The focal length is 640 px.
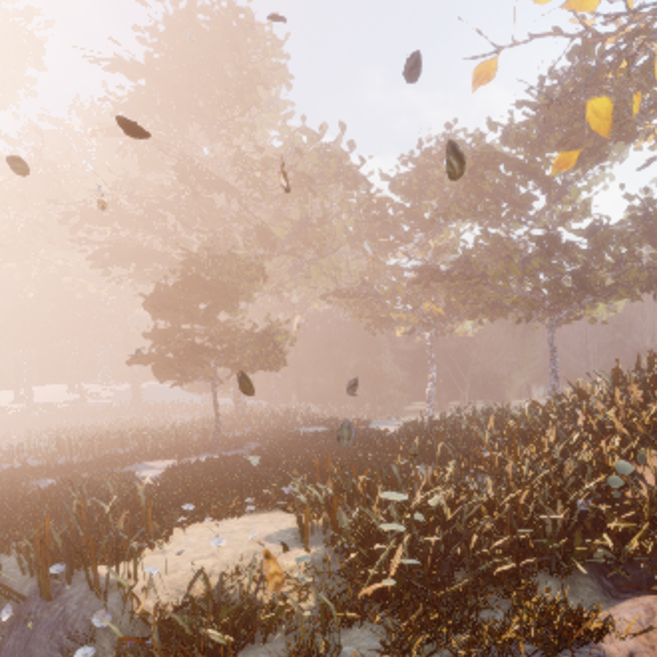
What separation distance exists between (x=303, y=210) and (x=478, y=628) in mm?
34180

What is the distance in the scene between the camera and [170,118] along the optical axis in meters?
42.2

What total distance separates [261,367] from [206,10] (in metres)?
24.6

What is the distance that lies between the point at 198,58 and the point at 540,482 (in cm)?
3752

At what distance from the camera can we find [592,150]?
3553 centimetres

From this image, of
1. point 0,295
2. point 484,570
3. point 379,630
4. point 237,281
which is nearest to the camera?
point 379,630

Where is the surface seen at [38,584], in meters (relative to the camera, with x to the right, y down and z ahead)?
(-4.45, 3.99, 9.56)

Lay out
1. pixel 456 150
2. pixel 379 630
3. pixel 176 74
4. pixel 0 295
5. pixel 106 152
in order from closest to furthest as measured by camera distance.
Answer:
pixel 456 150 < pixel 379 630 < pixel 176 74 < pixel 106 152 < pixel 0 295

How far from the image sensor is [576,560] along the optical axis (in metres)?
9.77

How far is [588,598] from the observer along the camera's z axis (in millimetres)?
9543

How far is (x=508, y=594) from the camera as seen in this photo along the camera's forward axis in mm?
9355

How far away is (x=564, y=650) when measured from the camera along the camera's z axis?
7.31 meters

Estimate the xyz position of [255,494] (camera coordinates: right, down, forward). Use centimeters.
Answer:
(-171, 404, 1488)

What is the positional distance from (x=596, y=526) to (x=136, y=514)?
9198mm

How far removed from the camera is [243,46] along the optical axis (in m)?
42.9

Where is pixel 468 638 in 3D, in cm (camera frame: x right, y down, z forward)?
(182, 401, 760)

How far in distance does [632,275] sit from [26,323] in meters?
65.8

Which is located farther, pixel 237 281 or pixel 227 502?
pixel 237 281

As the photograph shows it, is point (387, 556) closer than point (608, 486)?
Yes

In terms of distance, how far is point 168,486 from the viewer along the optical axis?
1743 centimetres

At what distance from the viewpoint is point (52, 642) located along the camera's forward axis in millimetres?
8381

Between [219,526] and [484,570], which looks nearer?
[484,570]

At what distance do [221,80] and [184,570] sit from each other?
3802 centimetres
